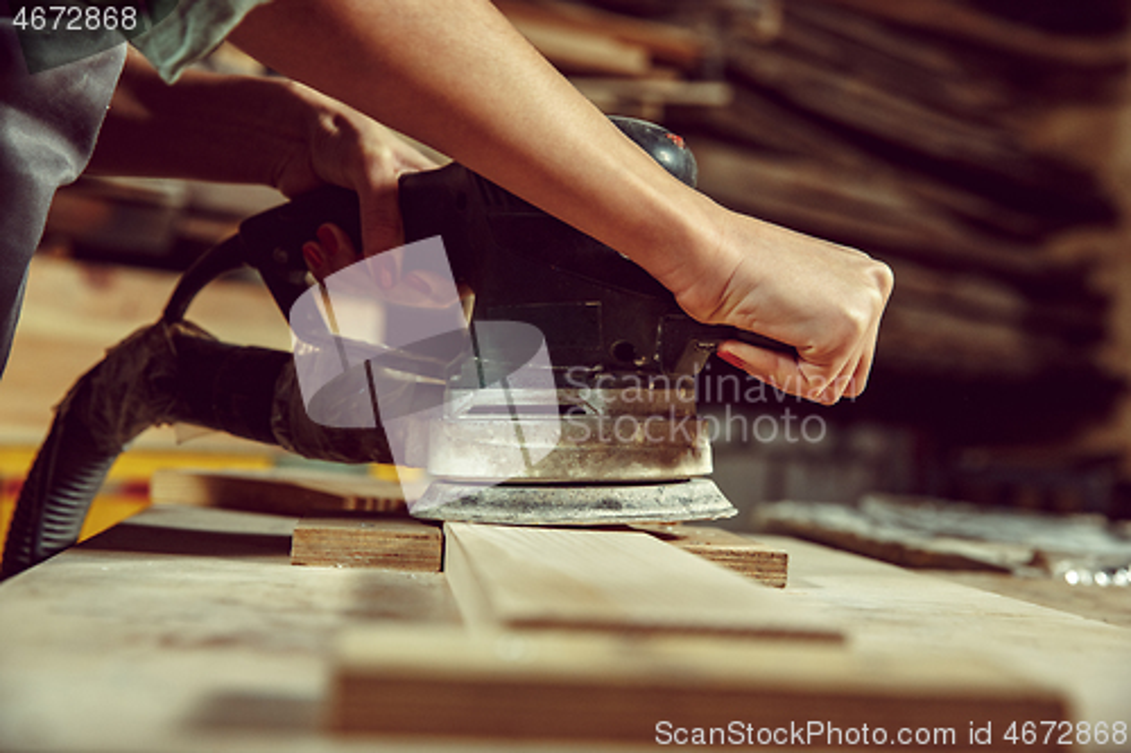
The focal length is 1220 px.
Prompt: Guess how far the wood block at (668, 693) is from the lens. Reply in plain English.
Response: In this image, the depth of the wood block at (668, 693) is roughly 0.454 m.

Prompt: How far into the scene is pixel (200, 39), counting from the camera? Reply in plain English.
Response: The camera is separated from pixel (200, 39) by 0.601 m.

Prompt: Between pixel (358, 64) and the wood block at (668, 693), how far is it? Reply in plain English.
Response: The actual distance between the wood block at (668, 693) and pixel (358, 64) is close to 0.348 m.

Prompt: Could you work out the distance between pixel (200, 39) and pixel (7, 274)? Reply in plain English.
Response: Taking depth into account, pixel (200, 39) and pixel (7, 274) are 0.183 m apart.

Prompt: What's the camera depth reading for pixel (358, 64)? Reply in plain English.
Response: Pixel (358, 64) lies at roughly 0.615 m from the camera.

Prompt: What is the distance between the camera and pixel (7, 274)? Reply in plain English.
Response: In camera coordinates, pixel (7, 274) has a depth of 0.674 m.

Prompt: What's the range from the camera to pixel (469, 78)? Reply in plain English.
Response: From the lens, pixel (469, 78) is about 0.621 m away.

